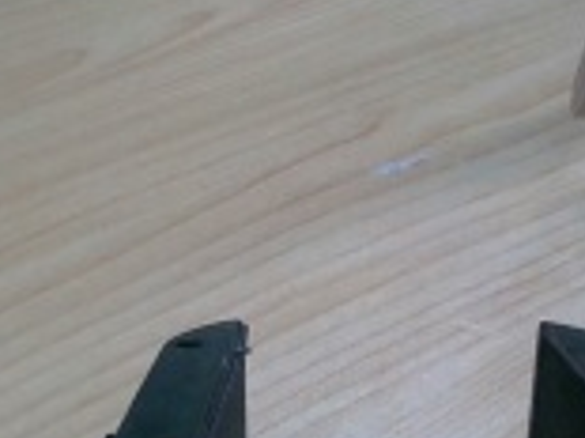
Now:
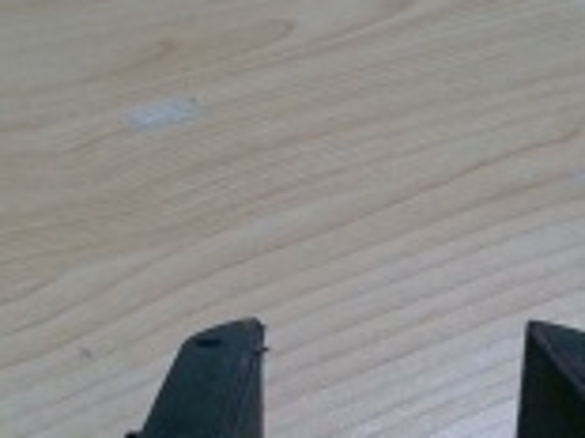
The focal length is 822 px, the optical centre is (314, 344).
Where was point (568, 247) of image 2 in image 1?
[357, 248]
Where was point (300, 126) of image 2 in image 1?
[81, 157]
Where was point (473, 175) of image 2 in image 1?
[262, 185]
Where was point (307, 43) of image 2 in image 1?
[98, 69]
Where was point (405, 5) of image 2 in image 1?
[206, 18]
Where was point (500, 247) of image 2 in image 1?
[284, 258]
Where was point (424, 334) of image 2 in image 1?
hidden
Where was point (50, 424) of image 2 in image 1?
out of view
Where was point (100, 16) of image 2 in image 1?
out of view
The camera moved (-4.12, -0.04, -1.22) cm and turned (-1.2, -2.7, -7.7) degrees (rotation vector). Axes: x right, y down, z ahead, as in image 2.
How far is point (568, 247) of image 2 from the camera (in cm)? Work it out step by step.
Same point in image 1: (357, 248)
Lens distortion: small
Corrected for the turn = (357, 248) rotated by (1.2, 2.7, 7.7) degrees = (410, 239)
Disparity in x = 410 - 568 = -158 px
Pixels from centre = 410 - 314 = 96 px
Depth = (focal length · move right - pixels from centre · move ahead) / disparity = (822 · (-4.12) - 96 · (-1.22)) / (-158) = (-3386.64 - (-117.12)) / (-158) = -3269.52 / (-158) = 20.7 cm
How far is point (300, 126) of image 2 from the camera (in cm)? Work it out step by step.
Same point in image 1: (81, 157)
Lens distortion: small
Corrected for the turn = (81, 157) rotated by (1.2, 2.7, 7.7) degrees = (149, 114)
Disparity in x = 149 - 300 = -151 px
Pixels from centre = 149 - 314 = -165 px
Depth = (focal length · move right - pixels from centre · move ahead) / disparity = (822 · (-4.12) - (-165) · (-1.22)) / (-151) = (-3386.64 - 201.3) / (-151) = -3587.94 / (-151) = 23.8 cm
